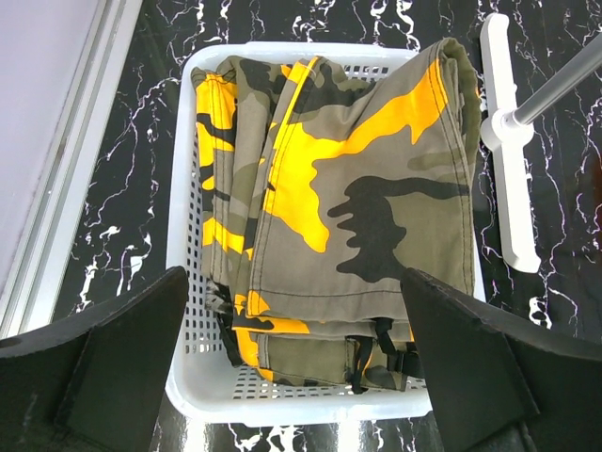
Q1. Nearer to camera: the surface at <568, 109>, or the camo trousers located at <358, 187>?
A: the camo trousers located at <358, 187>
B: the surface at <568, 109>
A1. A

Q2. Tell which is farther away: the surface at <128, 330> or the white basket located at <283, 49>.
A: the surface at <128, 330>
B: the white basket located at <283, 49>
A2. B

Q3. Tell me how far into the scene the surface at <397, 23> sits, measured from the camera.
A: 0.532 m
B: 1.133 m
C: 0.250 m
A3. A

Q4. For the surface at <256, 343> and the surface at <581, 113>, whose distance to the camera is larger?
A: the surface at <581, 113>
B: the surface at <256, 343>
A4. A

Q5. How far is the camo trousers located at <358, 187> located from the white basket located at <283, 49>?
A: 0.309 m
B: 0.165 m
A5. B

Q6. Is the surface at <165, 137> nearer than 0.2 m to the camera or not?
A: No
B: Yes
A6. A

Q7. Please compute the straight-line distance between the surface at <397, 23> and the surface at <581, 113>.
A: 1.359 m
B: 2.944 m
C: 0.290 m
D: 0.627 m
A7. C

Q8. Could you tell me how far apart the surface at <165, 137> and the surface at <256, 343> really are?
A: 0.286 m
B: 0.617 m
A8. A

